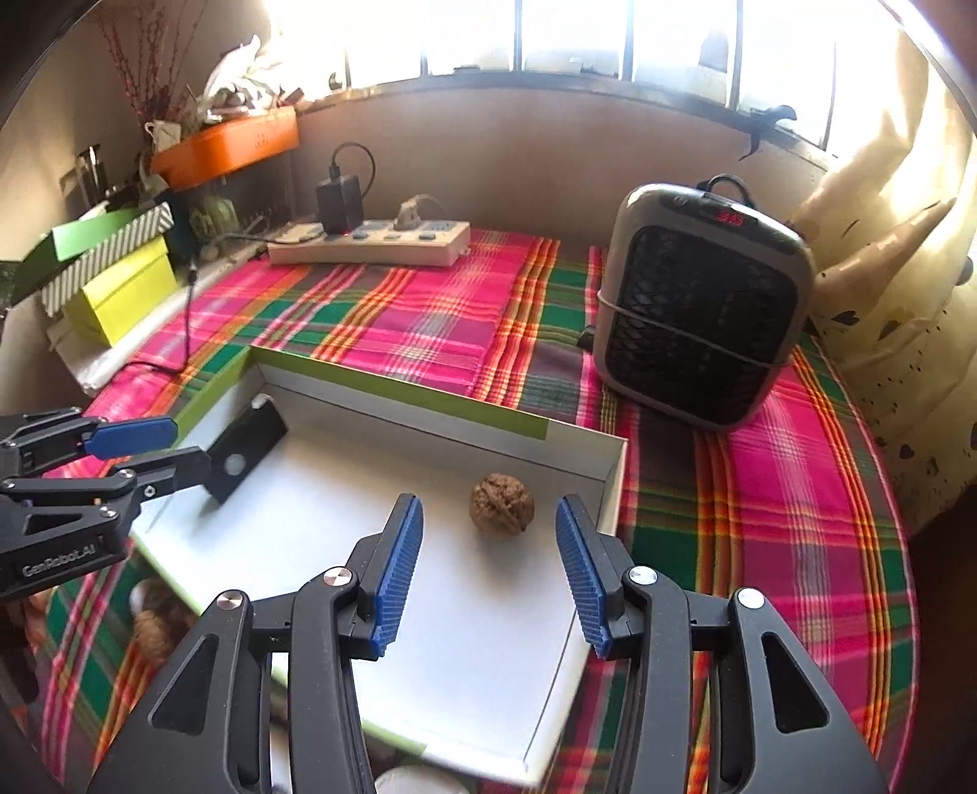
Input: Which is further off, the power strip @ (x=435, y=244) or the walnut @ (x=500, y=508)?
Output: The power strip
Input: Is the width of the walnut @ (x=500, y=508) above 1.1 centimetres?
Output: Yes
